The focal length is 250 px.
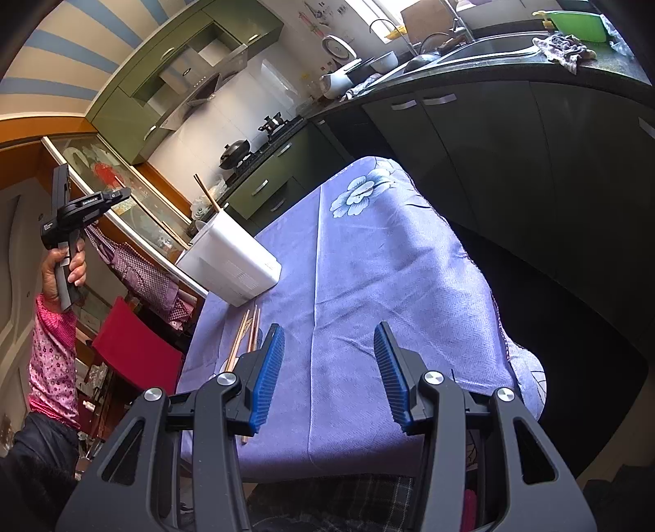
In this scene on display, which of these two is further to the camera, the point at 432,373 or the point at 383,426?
the point at 383,426

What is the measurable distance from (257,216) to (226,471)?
2000mm

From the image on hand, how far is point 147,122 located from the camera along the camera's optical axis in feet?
4.599

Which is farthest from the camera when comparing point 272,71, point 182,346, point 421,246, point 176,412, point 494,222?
point 182,346

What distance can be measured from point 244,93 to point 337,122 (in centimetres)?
128.3

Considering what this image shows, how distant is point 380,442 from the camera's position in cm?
16.7

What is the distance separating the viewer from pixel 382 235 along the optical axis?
0.335 meters

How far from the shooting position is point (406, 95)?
62.4 centimetres

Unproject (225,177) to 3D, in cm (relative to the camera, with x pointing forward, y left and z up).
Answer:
(219.1, 96.3, 89.3)

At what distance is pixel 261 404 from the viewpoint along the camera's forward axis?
76 millimetres

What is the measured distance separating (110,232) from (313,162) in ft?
5.061

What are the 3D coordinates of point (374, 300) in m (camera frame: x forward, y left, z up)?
(0.274, -0.054, -0.033)

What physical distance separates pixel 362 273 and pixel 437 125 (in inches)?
24.82

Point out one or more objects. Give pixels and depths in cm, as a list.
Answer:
- tablecloth (389, 266): 29.1 cm
- red chair (135, 348): 107.5 cm
- holder (229, 262): 40.7 cm

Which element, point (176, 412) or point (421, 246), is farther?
point (421, 246)

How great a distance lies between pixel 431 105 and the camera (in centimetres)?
57.0

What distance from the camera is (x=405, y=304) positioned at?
0.795 feet

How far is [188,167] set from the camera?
79.58 inches
